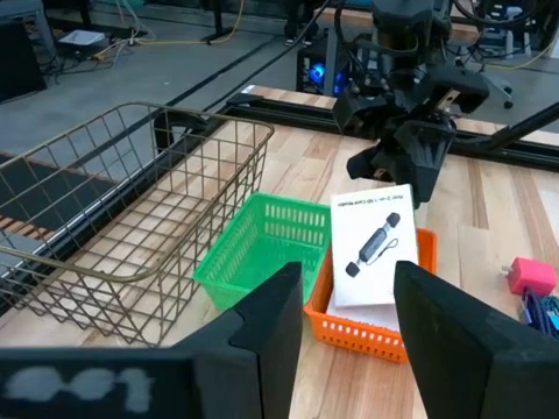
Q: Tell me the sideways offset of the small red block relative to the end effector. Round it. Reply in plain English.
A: Maybe 23 centimetres right.
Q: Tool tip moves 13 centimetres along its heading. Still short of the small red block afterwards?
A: Yes.
